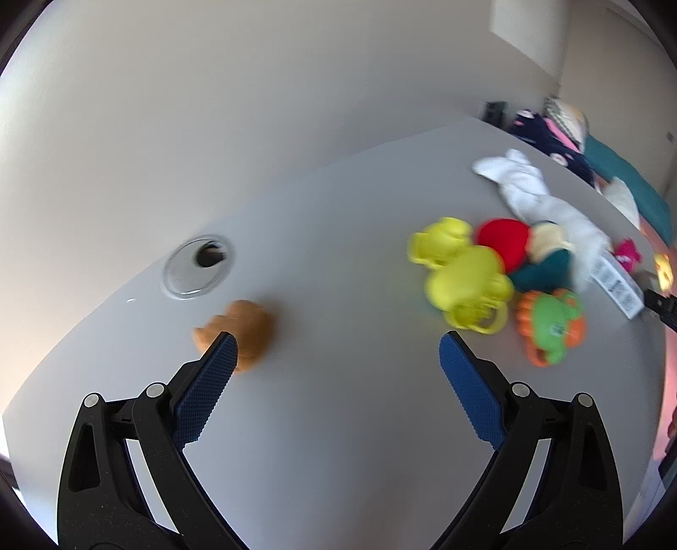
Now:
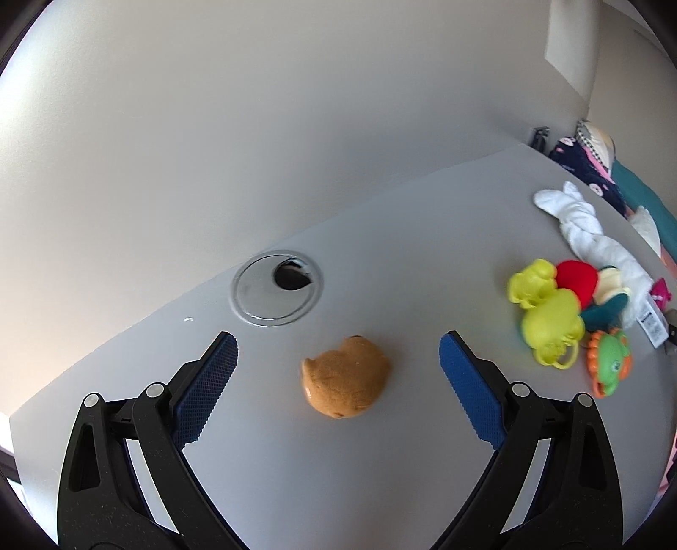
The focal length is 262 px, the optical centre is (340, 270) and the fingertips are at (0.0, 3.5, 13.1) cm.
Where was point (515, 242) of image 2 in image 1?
[444, 209]
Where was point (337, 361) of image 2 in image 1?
[221, 324]
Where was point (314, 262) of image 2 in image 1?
[230, 242]
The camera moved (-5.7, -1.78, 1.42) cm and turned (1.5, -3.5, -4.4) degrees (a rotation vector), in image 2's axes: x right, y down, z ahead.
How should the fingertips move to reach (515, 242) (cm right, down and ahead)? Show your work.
Same point in image 1: (444, 209)
Lens distortion: too large to triangulate
Estimated depth ≈ 21.0 cm
Right of the camera ≈ 16.9 cm
Down from the camera ≈ -2.7 cm
From the fingertips = (right, down, depth) - fingertips = (16.9, -2.7, 21.0) - (0.0, 3.5, 13.1) = (16.9, -6.2, 7.9) cm
Between the fingers? no
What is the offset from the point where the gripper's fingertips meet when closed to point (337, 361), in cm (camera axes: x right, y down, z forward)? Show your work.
Same point in image 1: (221, 324)
Lens distortion: too large to triangulate
Estimated depth ≈ 11.7 cm
Right of the camera ≈ -0.1 cm
Down from the camera ≈ 4.3 cm
From the fingertips = (right, down, depth) - fingertips = (-0.1, 4.3, 11.7) - (0.0, 3.5, 13.1) = (-0.1, 0.8, -1.4) cm
Between the fingers? yes
